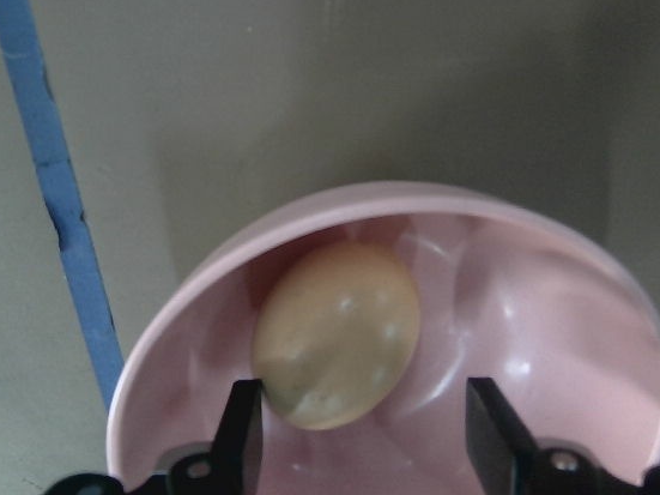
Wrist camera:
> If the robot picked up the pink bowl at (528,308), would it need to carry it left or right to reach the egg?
Left.
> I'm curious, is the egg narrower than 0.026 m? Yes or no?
No.
